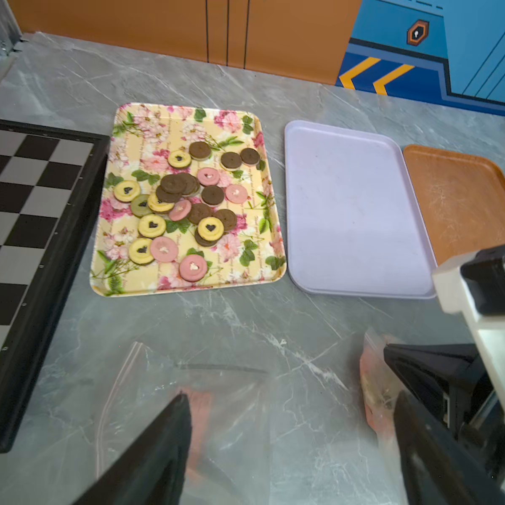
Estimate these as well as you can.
[request] Planning a pinch grasp: is the flowered tray narrower than the 0.47 meters finger gap?
[reply] Yes.
[request] Which sits in front relative to the camera, the flowered tray or the pink cookie @ (192, 265)? Answer in a sentence.
[reply] Between the pink cookie @ (192, 265) and the flowered tray, the nearer to the camera turns out to be the pink cookie.
